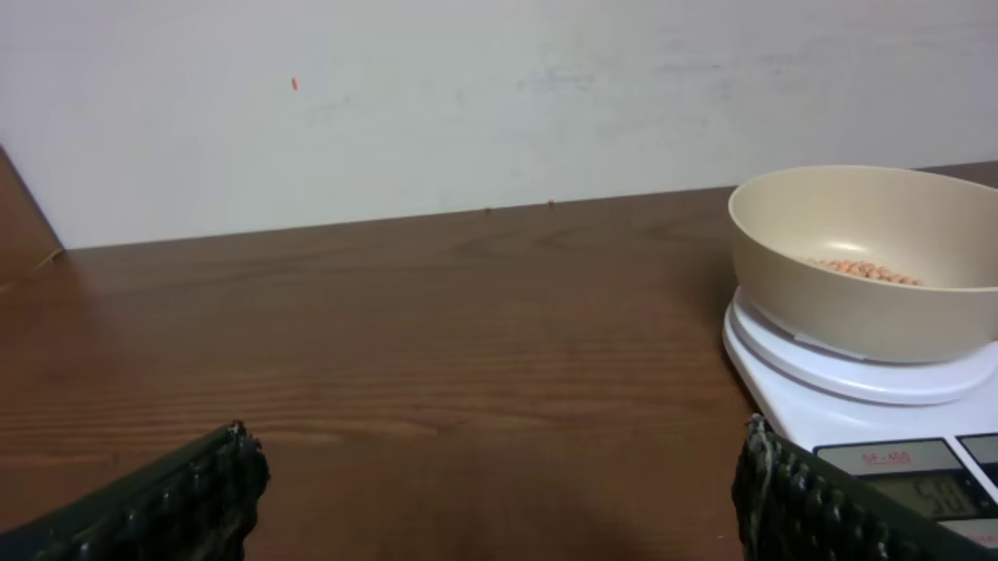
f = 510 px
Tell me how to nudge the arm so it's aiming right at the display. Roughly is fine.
20 cm right; 12 cm down
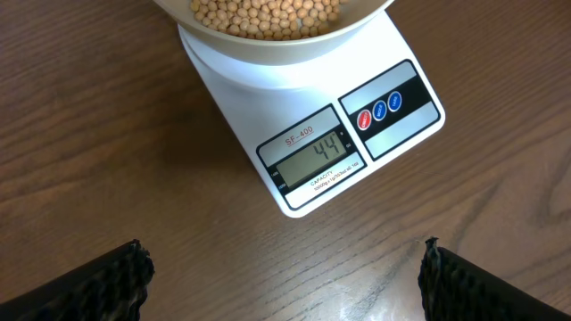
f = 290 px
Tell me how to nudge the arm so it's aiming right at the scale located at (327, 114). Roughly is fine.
3 cm right; 1 cm up
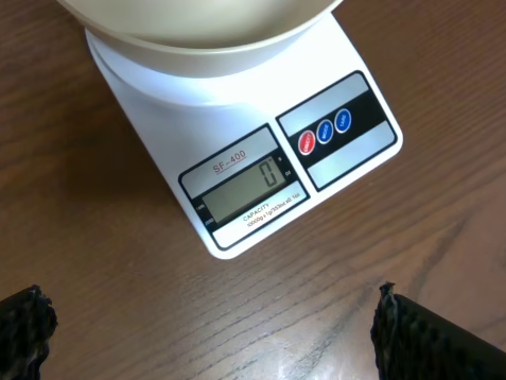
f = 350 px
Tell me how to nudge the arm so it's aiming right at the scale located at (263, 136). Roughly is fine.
3 cm right; 1 cm up
